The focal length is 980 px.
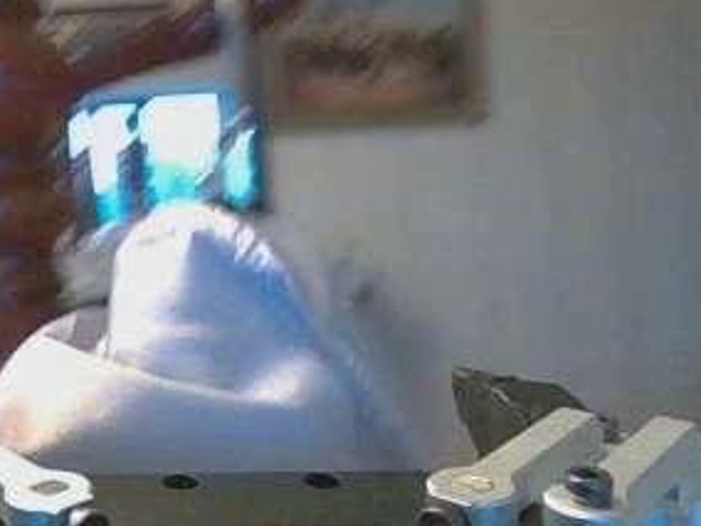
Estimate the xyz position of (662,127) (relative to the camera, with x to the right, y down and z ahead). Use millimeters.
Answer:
(1141, -514, 3822)

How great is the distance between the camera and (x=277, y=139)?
3.502 meters

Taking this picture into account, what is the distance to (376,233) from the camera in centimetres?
361.9

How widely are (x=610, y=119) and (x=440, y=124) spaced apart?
0.644 meters

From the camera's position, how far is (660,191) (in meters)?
3.840

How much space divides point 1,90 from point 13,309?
3.93 inches

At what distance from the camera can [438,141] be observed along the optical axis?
3.639 m

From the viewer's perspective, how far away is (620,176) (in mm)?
3803

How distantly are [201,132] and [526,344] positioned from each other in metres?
1.431

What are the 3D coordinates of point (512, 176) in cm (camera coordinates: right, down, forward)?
(58.0, -32.4, 371.3)

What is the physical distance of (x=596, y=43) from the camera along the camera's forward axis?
3.737 metres

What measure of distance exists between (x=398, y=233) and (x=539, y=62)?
818 mm

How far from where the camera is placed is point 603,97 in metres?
3.762

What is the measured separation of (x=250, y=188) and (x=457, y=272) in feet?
2.737

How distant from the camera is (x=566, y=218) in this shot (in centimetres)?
377.2

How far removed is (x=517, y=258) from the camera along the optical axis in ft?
12.283

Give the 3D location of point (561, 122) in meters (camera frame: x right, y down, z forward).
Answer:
(0.764, -0.526, 3.735)
